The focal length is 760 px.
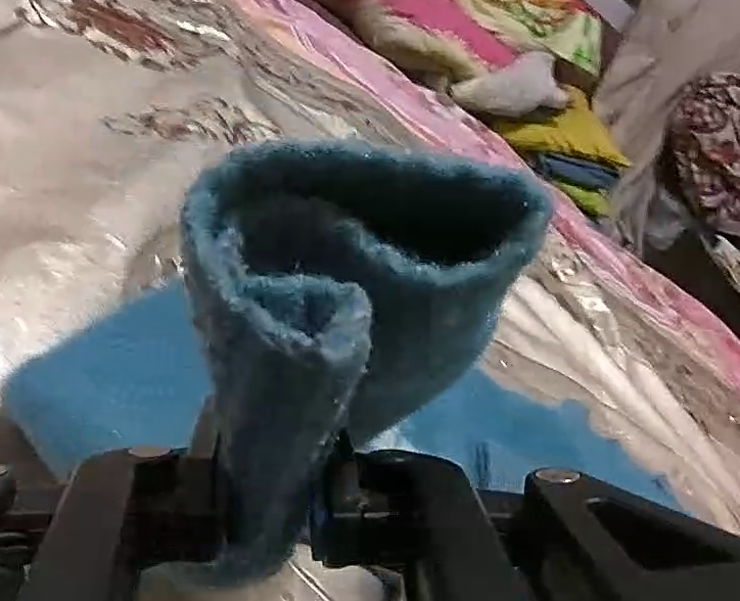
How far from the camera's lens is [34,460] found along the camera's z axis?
20.5cm

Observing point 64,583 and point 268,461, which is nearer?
point 64,583

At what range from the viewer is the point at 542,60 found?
1679mm

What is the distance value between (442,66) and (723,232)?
3.027 feet

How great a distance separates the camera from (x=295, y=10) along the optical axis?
100.5cm

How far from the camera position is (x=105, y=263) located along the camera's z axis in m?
0.296

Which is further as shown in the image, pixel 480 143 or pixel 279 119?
pixel 480 143

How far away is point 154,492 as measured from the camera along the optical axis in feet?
0.330

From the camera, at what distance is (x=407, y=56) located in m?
1.563

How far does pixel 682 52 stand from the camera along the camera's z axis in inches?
77.28

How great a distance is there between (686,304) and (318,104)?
891 millimetres

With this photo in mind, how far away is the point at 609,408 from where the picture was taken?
597mm

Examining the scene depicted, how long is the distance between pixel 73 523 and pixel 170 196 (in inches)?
11.94

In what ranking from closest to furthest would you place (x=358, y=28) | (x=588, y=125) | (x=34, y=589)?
1. (x=34, y=589)
2. (x=358, y=28)
3. (x=588, y=125)

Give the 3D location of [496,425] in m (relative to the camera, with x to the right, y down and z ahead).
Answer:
(0.069, 0.068, 0.410)

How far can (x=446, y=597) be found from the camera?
7.1cm

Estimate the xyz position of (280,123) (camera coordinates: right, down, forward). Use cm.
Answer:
(-6.5, -13.1, 55.6)

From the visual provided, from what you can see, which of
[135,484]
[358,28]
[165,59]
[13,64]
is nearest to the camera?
[135,484]

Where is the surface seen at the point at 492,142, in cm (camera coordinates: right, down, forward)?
(19.4, -24.4, 117.5)

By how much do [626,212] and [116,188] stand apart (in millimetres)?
1922

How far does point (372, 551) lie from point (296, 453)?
0.066ft

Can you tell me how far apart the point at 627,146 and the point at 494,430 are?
6.141 ft

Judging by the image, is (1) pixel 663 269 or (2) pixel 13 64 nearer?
(2) pixel 13 64
